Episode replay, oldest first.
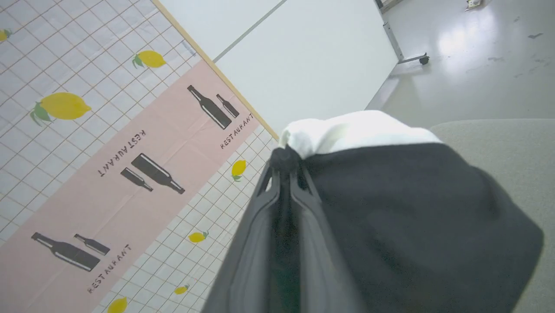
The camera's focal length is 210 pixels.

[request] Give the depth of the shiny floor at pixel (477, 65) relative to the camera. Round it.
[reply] Approx. 125 cm
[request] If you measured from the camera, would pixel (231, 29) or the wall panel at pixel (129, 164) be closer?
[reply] The wall panel at pixel (129, 164)
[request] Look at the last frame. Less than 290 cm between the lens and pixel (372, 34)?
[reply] Yes
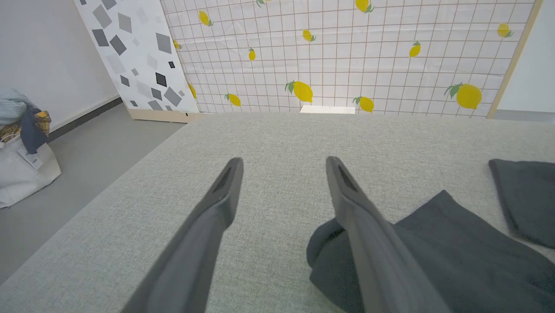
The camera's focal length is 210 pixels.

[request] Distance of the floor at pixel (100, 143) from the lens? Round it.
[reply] Approx. 123 cm
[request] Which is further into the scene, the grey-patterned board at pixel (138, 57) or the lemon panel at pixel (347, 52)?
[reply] The grey-patterned board
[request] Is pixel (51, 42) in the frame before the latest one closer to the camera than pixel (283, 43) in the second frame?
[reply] Yes
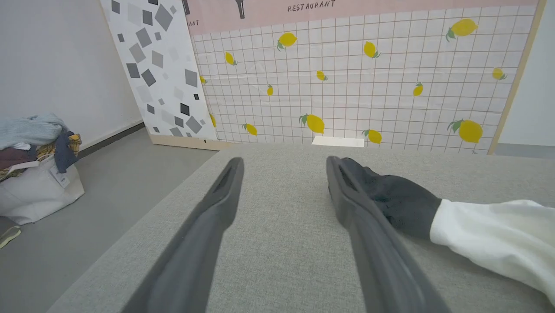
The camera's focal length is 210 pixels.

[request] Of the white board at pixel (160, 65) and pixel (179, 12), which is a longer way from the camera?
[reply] The white board at pixel (160, 65)
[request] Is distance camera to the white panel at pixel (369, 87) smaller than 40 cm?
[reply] No
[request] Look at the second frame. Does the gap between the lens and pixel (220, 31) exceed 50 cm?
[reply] Yes
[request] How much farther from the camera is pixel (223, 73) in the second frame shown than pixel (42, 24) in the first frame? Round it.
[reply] 47 cm
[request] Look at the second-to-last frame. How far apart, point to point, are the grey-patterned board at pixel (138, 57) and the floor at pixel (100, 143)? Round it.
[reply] Approx. 57 cm
